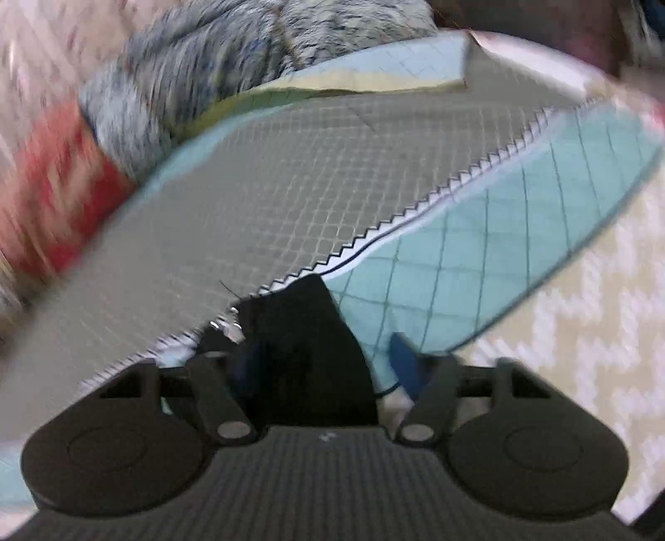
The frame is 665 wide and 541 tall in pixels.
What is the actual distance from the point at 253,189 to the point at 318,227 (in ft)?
0.284

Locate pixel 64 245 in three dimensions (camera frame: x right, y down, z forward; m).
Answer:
(-0.392, -0.037, 0.336)

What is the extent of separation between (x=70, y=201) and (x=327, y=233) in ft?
1.261

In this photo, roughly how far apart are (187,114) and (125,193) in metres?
0.141

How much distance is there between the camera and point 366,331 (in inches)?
5.99

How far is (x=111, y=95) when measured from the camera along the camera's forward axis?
315mm

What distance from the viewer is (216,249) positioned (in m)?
0.229

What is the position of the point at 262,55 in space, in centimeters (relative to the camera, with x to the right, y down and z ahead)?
(-9.0, -29.7, 34.8)

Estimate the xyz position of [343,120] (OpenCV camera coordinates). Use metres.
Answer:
(0.015, -0.141, 0.267)

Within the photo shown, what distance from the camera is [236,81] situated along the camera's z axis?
0.358 m

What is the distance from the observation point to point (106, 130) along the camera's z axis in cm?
31.5

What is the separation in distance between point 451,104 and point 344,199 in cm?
14.3

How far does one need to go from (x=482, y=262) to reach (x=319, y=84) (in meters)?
0.286

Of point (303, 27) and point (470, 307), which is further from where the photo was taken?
point (303, 27)

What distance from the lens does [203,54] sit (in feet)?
1.101

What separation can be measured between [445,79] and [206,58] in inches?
12.57

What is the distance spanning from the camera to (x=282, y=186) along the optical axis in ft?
0.797

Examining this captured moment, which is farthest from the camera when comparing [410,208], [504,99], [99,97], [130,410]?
[99,97]

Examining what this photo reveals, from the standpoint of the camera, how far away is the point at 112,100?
31.6cm

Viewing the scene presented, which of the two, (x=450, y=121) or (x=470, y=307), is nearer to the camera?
(x=470, y=307)

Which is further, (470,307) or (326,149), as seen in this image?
(326,149)

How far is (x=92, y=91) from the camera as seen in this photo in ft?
1.007

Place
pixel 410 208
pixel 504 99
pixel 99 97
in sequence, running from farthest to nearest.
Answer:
pixel 99 97
pixel 504 99
pixel 410 208
